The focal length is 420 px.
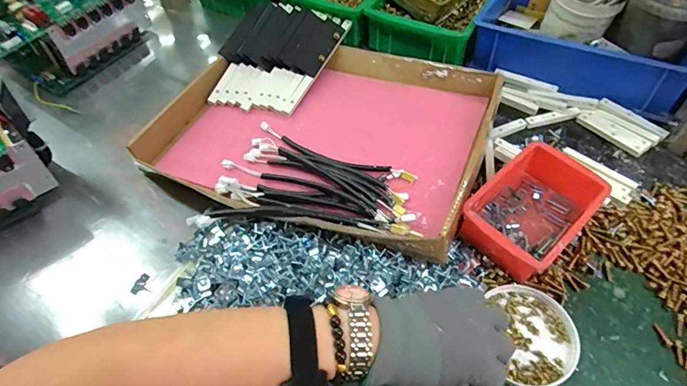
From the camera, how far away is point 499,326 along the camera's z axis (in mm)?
356

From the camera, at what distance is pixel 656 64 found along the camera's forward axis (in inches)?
21.09

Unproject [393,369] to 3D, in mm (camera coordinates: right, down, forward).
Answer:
(38, 136, 320)

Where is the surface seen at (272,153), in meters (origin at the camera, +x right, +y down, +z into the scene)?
(-0.096, -0.052, 0.560)

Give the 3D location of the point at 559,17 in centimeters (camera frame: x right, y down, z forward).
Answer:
(32.6, -26.5, 63.1)

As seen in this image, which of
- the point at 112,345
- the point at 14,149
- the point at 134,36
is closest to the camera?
the point at 112,345

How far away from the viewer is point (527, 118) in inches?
23.23

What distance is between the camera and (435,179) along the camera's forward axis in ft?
1.645

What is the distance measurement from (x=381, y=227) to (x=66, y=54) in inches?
25.22

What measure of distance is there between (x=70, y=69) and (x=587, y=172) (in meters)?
0.818

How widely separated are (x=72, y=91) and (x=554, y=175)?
778 mm

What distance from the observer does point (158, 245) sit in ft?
1.719

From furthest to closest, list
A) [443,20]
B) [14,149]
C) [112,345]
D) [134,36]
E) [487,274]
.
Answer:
[134,36]
[443,20]
[14,149]
[487,274]
[112,345]

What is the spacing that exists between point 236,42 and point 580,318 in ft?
1.971

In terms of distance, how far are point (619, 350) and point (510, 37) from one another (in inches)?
16.83

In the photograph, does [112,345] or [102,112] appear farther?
[102,112]

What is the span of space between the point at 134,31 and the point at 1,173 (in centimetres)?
35.3

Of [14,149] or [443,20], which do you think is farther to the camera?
[443,20]

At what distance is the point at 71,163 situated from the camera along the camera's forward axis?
2.076 feet

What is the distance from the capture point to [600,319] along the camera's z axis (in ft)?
1.401

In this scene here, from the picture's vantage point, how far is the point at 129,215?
0.571m

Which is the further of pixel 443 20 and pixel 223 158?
pixel 443 20

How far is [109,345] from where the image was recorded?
0.918 ft
